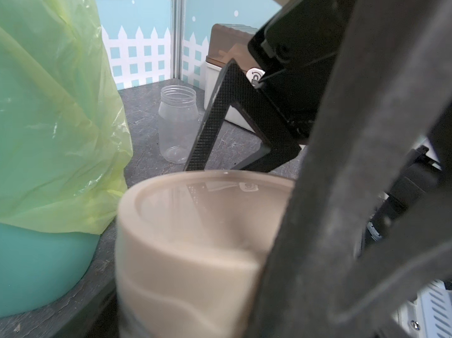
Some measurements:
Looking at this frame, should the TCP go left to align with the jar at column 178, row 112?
yes
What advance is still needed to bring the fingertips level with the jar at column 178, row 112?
29.7cm
